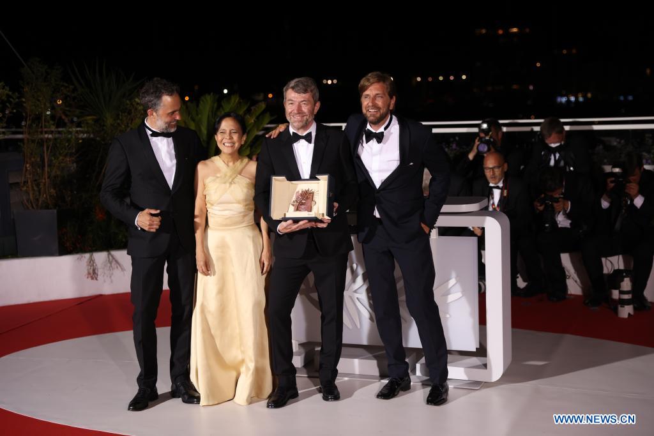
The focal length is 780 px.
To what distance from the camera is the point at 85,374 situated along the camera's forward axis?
5.14 metres

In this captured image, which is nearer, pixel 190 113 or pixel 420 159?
pixel 420 159

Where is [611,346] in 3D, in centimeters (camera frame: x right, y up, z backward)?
(202, -91, -550)

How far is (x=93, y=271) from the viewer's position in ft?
25.0

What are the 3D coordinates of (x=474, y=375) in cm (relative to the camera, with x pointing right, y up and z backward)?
(89, -95, -469)

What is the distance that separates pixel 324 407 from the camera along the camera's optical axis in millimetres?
4324

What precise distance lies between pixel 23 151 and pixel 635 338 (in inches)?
239

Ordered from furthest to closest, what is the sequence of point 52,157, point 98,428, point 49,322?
1. point 52,157
2. point 49,322
3. point 98,428

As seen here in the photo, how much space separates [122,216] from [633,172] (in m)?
4.52

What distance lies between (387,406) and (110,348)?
7.93 feet

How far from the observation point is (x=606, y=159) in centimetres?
798

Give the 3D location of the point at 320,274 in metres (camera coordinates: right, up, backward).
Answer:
(-0.04, -0.31, -4.32)

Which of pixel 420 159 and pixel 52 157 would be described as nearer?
pixel 420 159

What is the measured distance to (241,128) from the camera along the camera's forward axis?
171 inches

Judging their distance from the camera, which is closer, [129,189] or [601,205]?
[129,189]

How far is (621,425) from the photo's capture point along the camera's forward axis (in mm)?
3965

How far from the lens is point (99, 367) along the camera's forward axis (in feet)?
17.4

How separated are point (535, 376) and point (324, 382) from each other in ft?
4.49

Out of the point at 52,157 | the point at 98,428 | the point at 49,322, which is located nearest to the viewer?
the point at 98,428

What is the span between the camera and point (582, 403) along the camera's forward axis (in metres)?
4.30

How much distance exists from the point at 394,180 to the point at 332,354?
104cm

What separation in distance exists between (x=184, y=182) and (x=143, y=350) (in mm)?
968

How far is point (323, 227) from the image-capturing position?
4.21m
